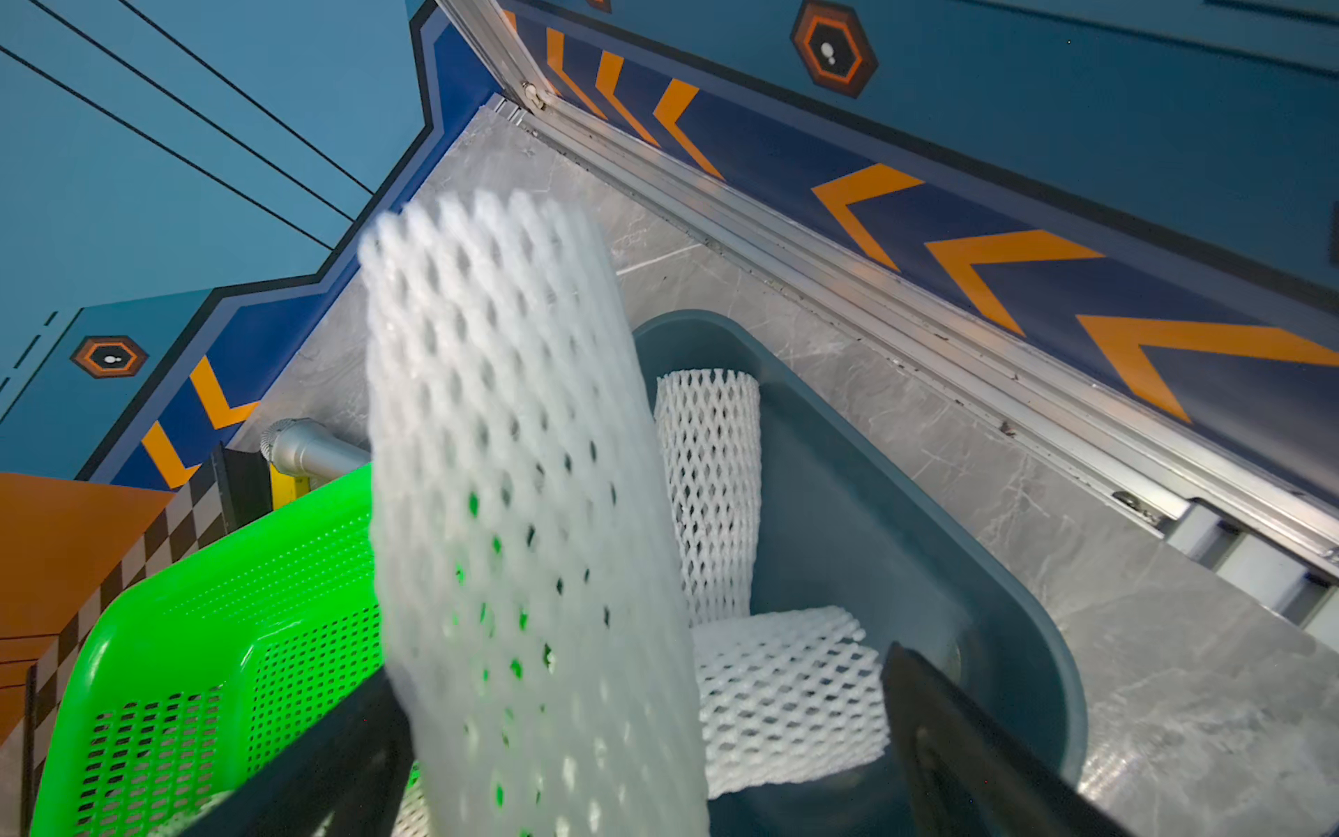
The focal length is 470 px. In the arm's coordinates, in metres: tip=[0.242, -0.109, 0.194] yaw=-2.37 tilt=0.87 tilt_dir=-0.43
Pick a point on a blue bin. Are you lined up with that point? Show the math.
Blue bin: pixel (862, 547)
Spot straight below the gripper: (772, 627)
Offset right in the picture ≈ 0.040 m
Offset up in the picture ≈ 0.034 m
Picture right, in the arm's axes = (cos(yaw), sin(yaw)) = (cos(-2.37), sin(-2.37)) = (-0.717, -0.697)
Picture up, in the arm's axes = (-sin(yaw), cos(yaw)) = (0.697, -0.717)
Move = offset right × picture right + offset up × picture up = 0.040 × (-0.717, -0.697) + 0.034 × (0.697, -0.717) = (-0.005, -0.052) m
Goal = tip + move = (0.242, -0.109) + (-0.005, -0.052) = (0.237, -0.161) m
Length of the move = √((-0.005)² + (-0.052)²) = 0.052 m
Lined up (within 0.02 m)? 0.052 ≥ 0.02, so no
